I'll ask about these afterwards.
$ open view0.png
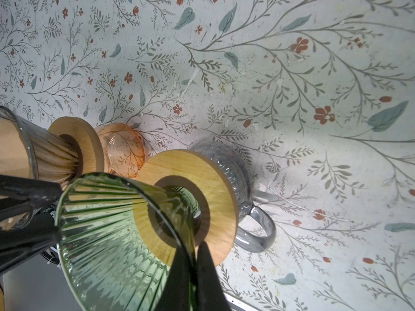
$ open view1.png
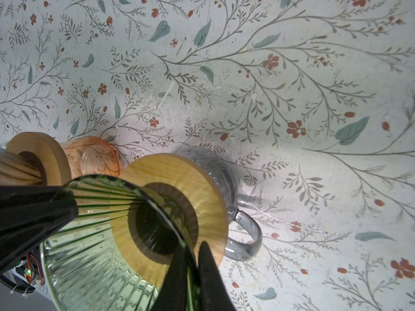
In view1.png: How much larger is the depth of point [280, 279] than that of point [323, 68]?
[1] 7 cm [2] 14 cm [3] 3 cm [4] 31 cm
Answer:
3
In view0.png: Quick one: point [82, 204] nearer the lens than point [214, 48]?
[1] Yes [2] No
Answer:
1
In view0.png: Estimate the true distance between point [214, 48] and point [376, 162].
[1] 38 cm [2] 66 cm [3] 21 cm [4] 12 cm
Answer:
3
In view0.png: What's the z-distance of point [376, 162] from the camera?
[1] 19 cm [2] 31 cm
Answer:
1
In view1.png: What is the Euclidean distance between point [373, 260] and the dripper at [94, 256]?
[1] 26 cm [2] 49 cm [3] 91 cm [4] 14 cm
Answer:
1
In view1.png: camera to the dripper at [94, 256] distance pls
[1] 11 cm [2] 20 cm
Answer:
1
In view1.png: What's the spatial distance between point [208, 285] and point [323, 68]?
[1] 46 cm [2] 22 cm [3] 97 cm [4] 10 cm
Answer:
2
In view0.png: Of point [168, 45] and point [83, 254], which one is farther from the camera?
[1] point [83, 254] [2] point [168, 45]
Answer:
2
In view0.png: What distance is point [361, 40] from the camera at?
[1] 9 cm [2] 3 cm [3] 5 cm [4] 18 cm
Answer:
4
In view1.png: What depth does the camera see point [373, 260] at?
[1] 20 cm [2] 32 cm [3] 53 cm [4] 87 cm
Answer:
1
